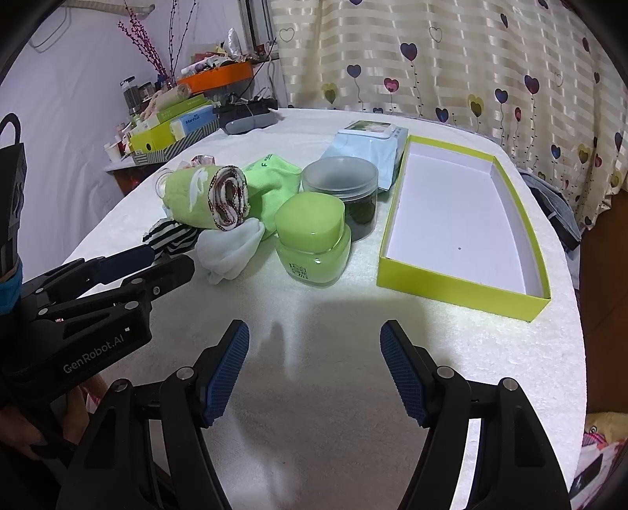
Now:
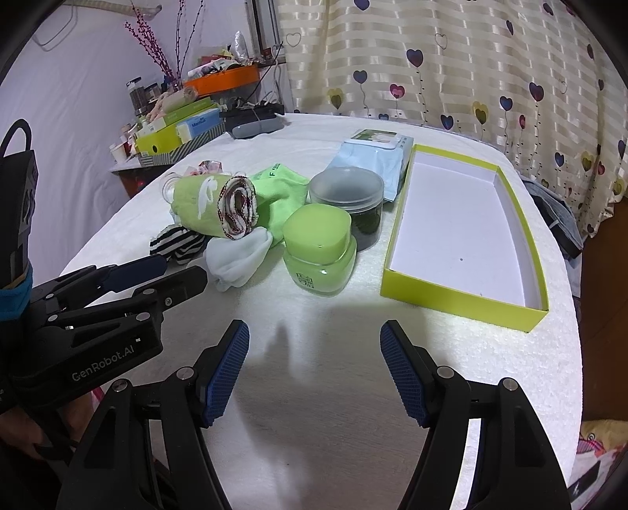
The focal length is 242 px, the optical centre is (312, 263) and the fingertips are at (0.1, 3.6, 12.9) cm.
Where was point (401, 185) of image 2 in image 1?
[396, 175]
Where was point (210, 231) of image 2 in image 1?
[201, 223]
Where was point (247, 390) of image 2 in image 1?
[242, 386]
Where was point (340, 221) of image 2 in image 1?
[333, 208]
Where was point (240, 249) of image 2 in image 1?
[231, 240]
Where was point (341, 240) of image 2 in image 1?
[335, 227]
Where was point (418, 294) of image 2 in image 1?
[416, 283]
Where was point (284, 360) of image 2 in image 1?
[280, 354]
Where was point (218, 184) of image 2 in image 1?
[208, 175]
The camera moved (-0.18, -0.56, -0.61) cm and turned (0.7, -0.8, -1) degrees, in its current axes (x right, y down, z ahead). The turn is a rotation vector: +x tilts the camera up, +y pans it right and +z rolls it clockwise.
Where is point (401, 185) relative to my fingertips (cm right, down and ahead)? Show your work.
Same point in image 1: (396, 175)
Lens distortion: small
With the camera's turn undone = (396, 175) rotated by (-0.7, 0.8, 1) degrees = (401, 179)
Parallax in y = 179 − 185 = -6 px, too small to triangulate
Depth by eye ≈ 25.4 cm
Right of the camera ≈ 10.2 cm
Down from the camera ≈ -8.9 cm
Offset = (right, down, depth) − fingertips = (10.2, -8.9, 25.4) − (0.1, 3.6, 12.9) = (10.1, -12.5, 12.5) cm
Between the fingers? no
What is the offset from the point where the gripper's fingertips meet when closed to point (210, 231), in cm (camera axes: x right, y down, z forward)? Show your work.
Same point in image 1: (201, 223)
Lens distortion: small
With the camera's turn undone = (201, 223) rotated by (-0.7, 0.8, 1) degrees = (206, 224)
Parallax in y = 224 − 231 = -7 px, too small to triangulate
Depth by eye ≈ 20.4 cm
Right of the camera ≈ -9.2 cm
Down from the camera ≈ -2.9 cm
Offset = (right, down, depth) − fingertips = (-9.2, -2.9, 20.4) − (0.1, 3.6, 12.9) = (-9.3, -6.5, 7.5) cm
Between the fingers? no
